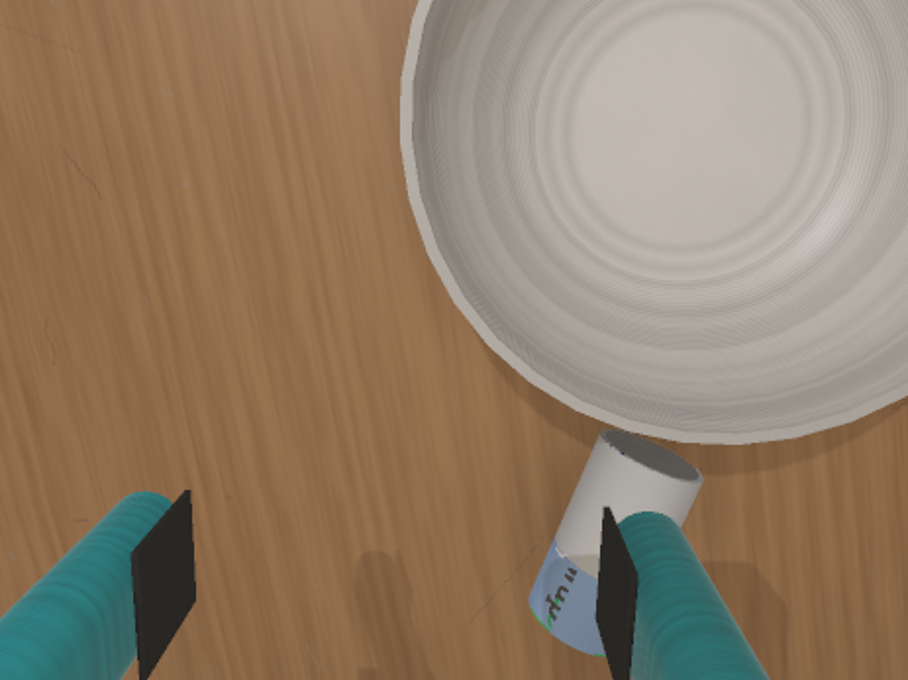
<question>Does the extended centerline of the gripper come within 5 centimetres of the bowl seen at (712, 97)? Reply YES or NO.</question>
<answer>NO</answer>
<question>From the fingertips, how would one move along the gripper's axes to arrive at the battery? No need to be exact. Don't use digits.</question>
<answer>five centimetres right, then five centimetres down, then nine centimetres forward</answer>
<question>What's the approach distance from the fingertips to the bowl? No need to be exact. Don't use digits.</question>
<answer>twelve centimetres</answer>
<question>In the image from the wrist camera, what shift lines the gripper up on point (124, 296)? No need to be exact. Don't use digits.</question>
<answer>ten centimetres left, then two centimetres up</answer>
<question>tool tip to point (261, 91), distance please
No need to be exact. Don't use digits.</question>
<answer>sixteen centimetres</answer>
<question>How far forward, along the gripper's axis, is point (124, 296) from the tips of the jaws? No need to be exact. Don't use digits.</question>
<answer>twelve centimetres</answer>
